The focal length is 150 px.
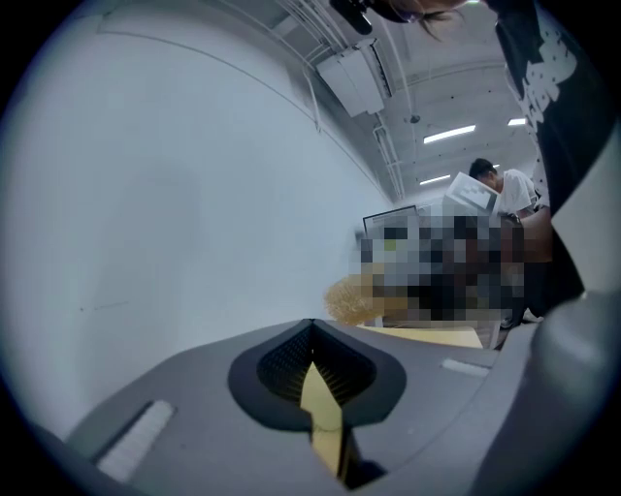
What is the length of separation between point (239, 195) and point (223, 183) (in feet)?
0.214

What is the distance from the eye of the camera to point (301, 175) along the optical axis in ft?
2.502

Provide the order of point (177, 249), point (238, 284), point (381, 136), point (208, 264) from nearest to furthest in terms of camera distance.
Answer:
point (177, 249), point (208, 264), point (238, 284), point (381, 136)

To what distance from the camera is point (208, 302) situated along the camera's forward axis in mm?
332

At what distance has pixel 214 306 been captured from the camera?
344mm

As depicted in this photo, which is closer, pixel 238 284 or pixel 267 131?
pixel 238 284

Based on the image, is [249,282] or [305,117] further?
[305,117]

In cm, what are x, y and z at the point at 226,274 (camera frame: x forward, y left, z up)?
(39.0, 24.4, -7.6)

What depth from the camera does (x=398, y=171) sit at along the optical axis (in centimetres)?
312.3

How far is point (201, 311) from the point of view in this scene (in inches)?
12.29

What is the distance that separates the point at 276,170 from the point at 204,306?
1.999 ft

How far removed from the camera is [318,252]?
0.771 meters

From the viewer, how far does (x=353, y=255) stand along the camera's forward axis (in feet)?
3.734

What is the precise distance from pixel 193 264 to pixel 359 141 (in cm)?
320.0

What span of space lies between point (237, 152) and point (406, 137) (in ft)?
12.897

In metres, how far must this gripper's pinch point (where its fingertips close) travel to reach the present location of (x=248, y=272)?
0.397

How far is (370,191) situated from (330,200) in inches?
58.94

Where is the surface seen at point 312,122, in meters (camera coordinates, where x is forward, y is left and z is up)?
(1.023, -0.023, 1.083)

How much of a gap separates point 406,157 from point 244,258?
4.695 metres

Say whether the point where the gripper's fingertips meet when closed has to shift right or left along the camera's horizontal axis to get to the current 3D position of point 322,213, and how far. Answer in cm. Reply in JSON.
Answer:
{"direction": "right", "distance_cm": 6.7}

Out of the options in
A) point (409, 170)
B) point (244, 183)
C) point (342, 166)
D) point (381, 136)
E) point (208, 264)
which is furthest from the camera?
point (409, 170)

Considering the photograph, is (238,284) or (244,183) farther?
(244,183)

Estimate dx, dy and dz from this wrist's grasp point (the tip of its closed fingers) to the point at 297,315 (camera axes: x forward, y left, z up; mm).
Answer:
(471, 62, -228)

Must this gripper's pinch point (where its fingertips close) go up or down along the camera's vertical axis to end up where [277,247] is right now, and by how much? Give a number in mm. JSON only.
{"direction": "up", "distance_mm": 58}

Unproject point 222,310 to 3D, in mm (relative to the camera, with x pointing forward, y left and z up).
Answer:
(358, 246, -175)

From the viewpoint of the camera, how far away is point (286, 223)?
2.041 ft

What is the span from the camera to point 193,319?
0.292 m
